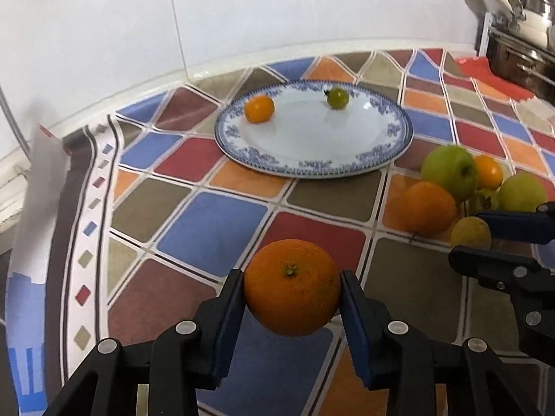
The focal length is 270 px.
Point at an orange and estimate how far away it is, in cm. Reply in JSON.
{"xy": [291, 286], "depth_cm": 9.1}
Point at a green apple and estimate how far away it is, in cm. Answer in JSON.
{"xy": [450, 170], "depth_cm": 18.0}
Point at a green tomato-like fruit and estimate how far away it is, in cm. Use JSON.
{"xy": [484, 199], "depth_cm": 17.7}
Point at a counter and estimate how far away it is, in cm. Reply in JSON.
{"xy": [214, 225], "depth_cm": 20.6}
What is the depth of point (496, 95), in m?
0.391
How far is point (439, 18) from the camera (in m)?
0.437
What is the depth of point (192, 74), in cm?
33.9
